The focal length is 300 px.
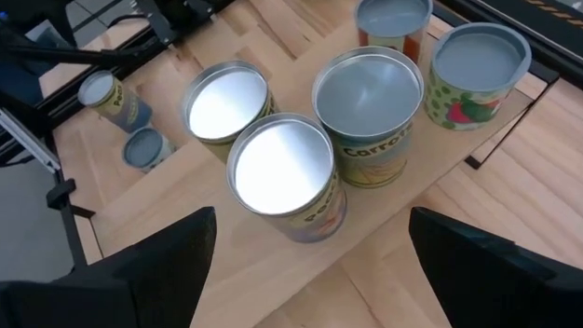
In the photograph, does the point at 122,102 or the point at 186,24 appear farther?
the point at 186,24

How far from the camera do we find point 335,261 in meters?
0.248

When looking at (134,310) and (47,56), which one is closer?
(134,310)

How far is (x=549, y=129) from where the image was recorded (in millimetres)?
387

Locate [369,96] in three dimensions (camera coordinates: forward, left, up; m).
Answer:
(0.198, -0.051, 0.044)

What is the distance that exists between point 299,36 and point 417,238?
52.0 centimetres

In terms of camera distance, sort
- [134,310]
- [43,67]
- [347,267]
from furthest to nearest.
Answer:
[43,67] > [347,267] > [134,310]

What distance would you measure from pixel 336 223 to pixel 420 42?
175mm

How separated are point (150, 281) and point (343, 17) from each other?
578 mm

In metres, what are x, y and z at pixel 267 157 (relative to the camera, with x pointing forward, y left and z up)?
(0.189, 0.015, 0.004)

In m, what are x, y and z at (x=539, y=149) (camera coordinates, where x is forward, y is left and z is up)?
(0.380, -0.313, 0.018)

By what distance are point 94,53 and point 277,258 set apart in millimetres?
561

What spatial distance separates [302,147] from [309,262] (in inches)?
4.47

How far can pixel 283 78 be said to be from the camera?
336 mm

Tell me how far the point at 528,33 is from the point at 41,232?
0.842 meters

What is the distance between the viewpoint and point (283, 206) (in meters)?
0.172

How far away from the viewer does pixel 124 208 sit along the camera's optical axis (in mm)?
320

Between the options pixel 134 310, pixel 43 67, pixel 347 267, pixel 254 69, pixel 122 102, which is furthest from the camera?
pixel 43 67

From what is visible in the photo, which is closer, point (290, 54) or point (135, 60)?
point (290, 54)

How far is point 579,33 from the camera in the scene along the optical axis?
1.359ft

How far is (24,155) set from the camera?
614 millimetres

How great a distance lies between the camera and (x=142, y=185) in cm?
32.6

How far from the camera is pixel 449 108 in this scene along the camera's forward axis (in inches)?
9.57
